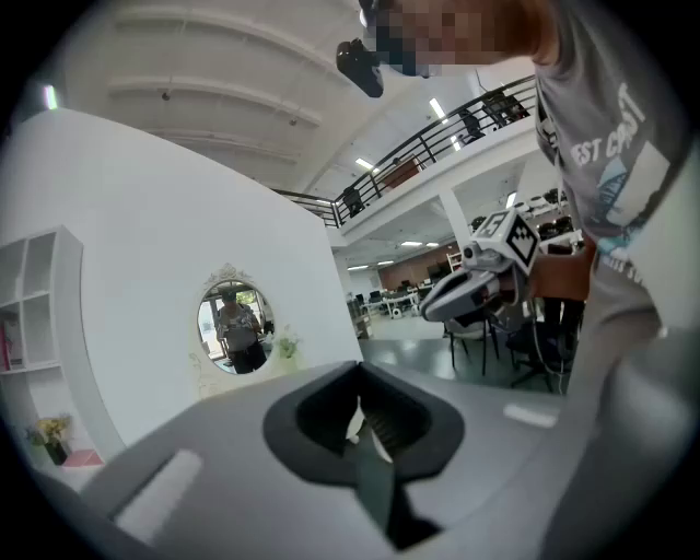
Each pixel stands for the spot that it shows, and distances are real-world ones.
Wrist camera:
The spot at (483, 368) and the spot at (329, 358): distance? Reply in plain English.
I'd say 1.85 meters.

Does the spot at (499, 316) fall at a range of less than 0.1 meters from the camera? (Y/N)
N

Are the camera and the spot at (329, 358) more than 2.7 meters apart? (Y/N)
N

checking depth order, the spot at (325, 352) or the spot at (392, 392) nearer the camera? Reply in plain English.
The spot at (392, 392) is closer.

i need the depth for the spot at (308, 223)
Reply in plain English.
1.55 meters, roughly.

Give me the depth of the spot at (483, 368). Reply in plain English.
Close to 1.54 meters.

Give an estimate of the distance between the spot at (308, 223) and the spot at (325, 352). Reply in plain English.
My estimate is 1.20 meters.

